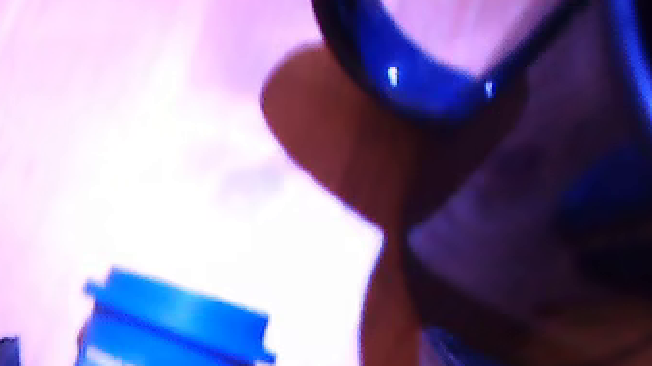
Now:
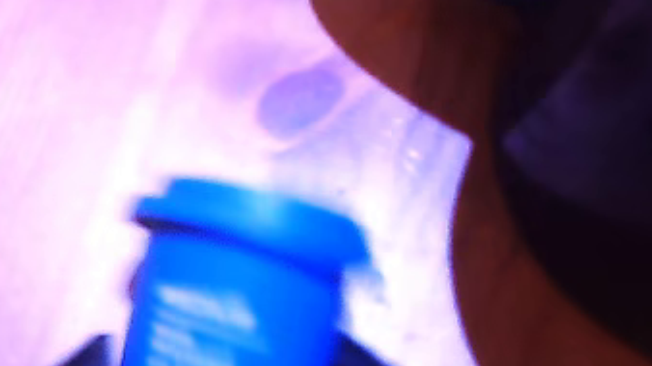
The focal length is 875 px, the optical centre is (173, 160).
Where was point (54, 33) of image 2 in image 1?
[47, 124]
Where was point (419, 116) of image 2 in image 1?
[344, 209]
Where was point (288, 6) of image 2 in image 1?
[242, 112]
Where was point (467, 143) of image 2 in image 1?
[381, 235]
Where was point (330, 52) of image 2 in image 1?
[275, 152]
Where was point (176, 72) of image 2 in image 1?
[147, 163]
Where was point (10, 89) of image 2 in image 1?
[8, 171]
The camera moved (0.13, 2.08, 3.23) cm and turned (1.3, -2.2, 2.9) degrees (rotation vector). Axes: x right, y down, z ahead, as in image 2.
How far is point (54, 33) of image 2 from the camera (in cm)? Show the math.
Match in image 1: (47, 124)
Lens distortion: small
Without the rotation = (47, 124) rotated by (-1.3, 2.2, -2.9) degrees = (80, 150)
Shift in y = 150 − 33 = 117 px
Pixels from centre = 150 − 160 = -10 px
Depth = (focal length × move down − pixels from centre × move ahead) ÷ shift = (875 × 2.08 − (-10) × 3.23) ÷ 117 = (1820 − (-32.3)) ÷ 117 = 1852.3 ÷ 117 = 15.8 cm
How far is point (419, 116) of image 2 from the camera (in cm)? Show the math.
Match in image 1: (344, 209)
Lens distortion: small
Without the rotation = (344, 209) rotated by (-1.3, 2.2, -2.9) degrees = (382, 220)
Shift in y = 220 − 116 = 104 px
Pixels from centre = 220 − 160 = 60 px
Depth = (focal length × move down − pixels from centre × move ahead) ÷ shift = (875 × 2.08 − 60 × 3.23) ÷ 104 = (1820 − 193.8) ÷ 104 = 1626.2 ÷ 104 = 15.6 cm
